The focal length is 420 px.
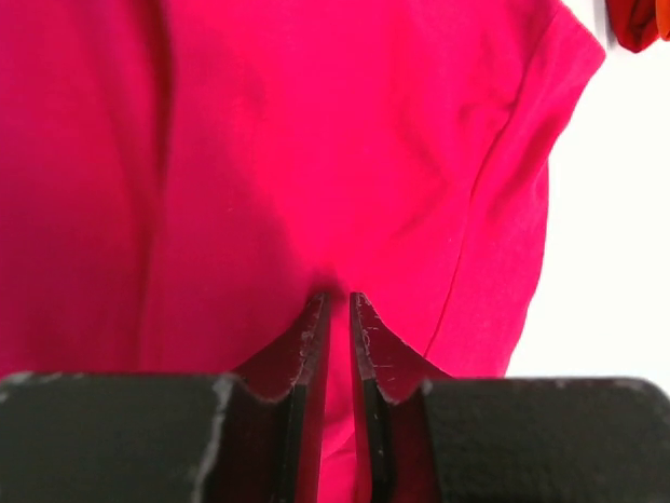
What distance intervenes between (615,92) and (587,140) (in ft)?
0.159

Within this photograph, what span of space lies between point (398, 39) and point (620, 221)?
248 millimetres

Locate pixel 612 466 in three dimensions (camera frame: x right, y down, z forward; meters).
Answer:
(0.020, 0.015, 0.029)

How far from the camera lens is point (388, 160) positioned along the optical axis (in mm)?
170

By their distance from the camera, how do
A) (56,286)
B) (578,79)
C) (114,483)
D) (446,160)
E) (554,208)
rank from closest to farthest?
(114,483)
(56,286)
(446,160)
(578,79)
(554,208)

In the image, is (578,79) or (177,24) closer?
(177,24)

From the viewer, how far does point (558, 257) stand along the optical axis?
0.258 meters

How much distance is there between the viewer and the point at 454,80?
0.180 m

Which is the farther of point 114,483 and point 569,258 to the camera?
point 569,258

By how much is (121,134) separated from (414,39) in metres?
0.114

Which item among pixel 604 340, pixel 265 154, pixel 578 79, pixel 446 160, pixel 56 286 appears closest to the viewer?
pixel 56 286

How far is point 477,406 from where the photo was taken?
0.032 m

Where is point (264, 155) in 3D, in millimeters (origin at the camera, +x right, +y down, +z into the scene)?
(-24, -33, 142)

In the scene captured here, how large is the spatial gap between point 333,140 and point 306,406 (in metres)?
0.110

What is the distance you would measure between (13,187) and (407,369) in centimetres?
10.9

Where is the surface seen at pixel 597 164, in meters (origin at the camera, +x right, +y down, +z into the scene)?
(0.174, -0.058, 0.274)

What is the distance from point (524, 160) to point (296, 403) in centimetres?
19.2

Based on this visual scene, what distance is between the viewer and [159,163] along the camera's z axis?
128 millimetres

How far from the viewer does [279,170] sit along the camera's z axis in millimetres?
146

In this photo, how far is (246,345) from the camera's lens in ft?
0.475

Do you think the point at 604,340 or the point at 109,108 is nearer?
the point at 109,108

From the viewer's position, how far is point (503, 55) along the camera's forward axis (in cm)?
19.3

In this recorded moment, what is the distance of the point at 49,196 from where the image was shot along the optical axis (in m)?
0.114
